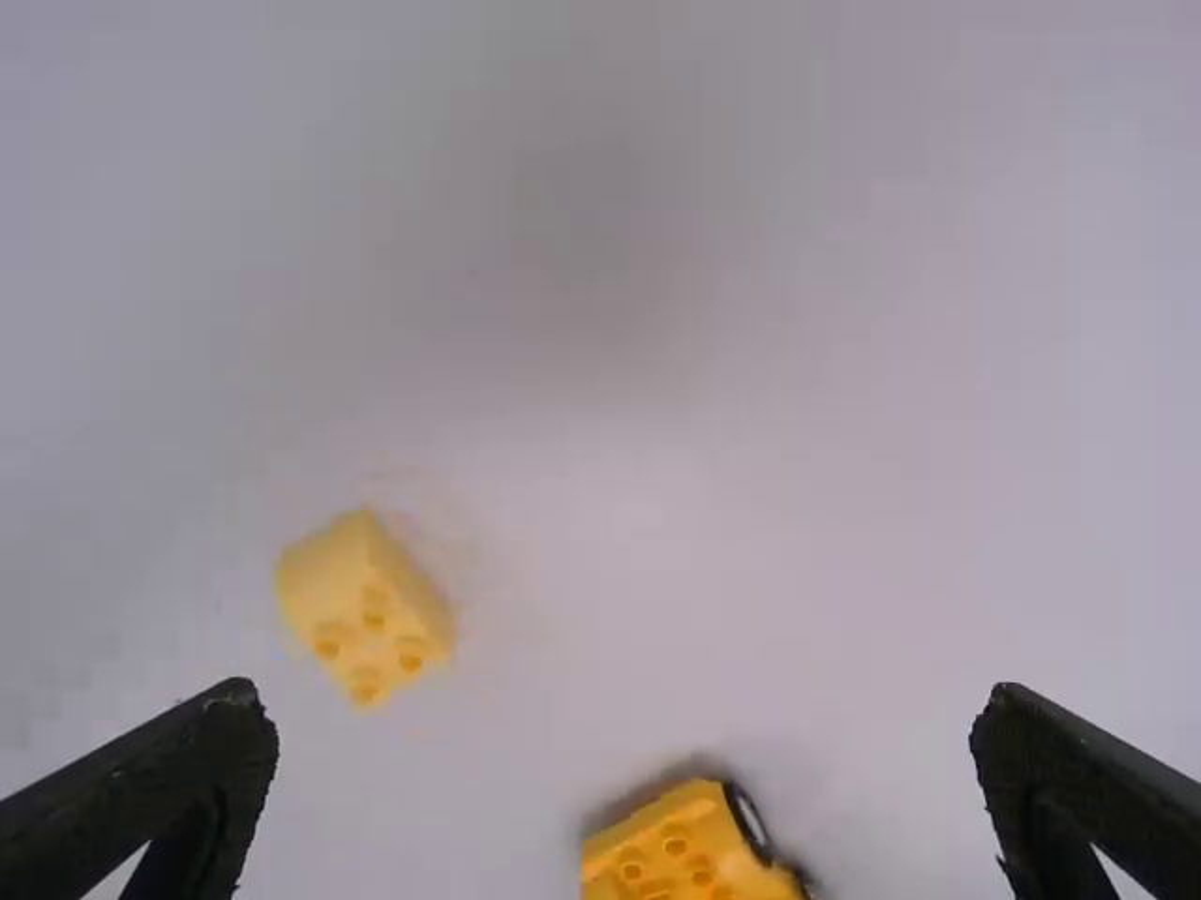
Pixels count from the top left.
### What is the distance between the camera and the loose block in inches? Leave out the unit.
7.8

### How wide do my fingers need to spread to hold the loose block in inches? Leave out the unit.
1.4

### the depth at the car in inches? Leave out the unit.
8.9

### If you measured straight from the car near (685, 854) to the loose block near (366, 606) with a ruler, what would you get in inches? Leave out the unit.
4.9

